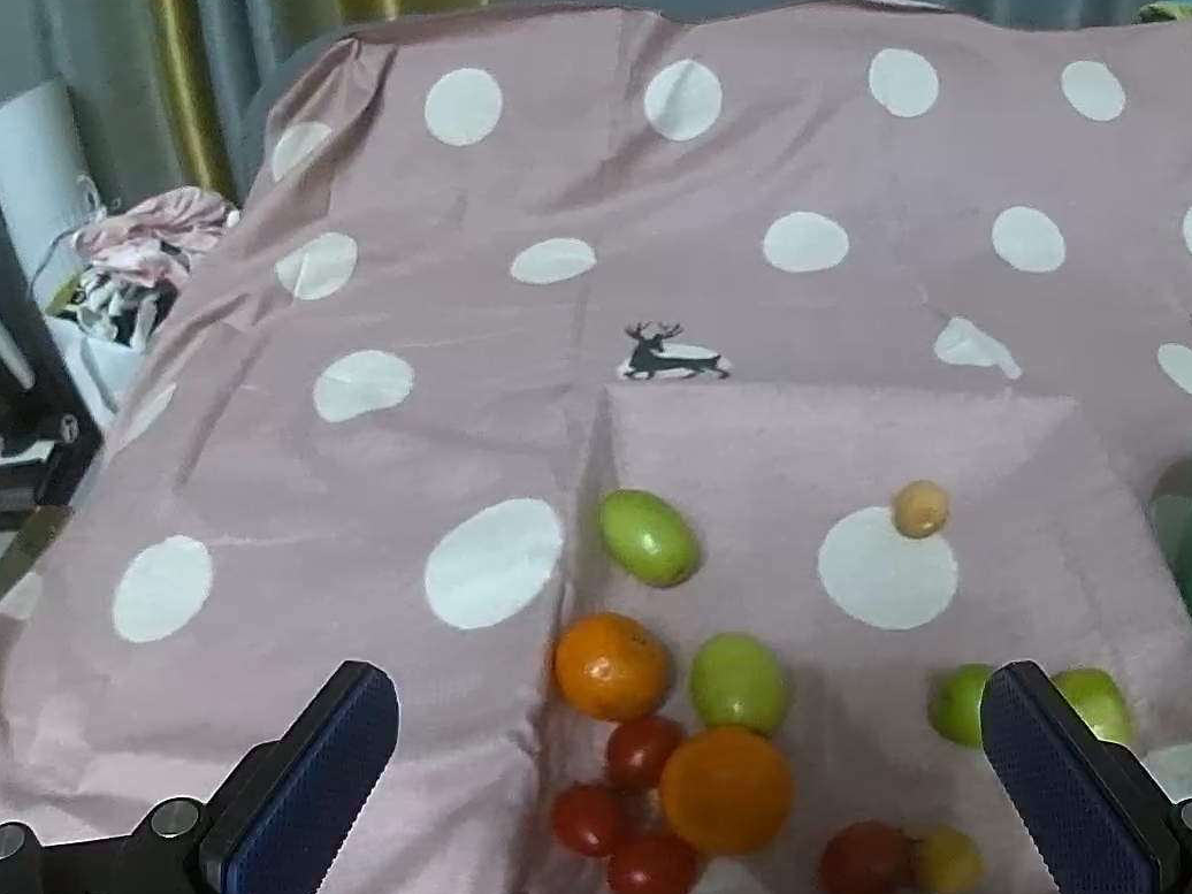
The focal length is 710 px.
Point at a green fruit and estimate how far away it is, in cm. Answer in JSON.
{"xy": [650, 540], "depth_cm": 30.8}
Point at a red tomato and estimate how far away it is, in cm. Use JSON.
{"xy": [656, 866], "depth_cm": 20.5}
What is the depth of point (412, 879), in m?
0.20
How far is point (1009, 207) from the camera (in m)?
0.56
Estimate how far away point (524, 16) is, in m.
0.52
